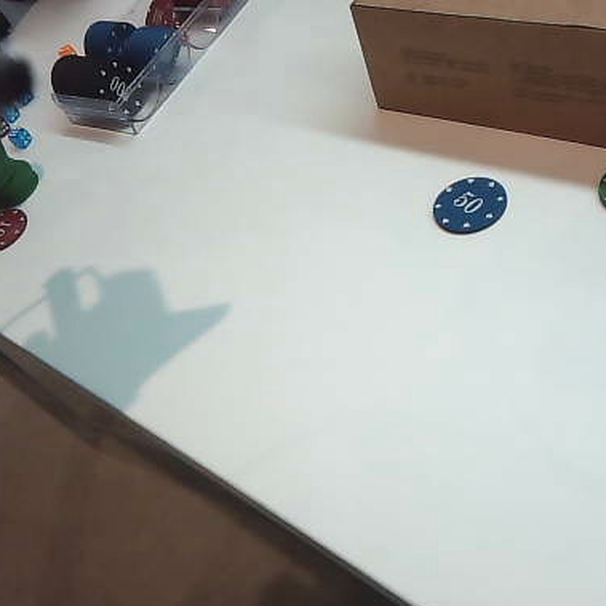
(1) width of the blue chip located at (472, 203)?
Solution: 3.8 centimeters
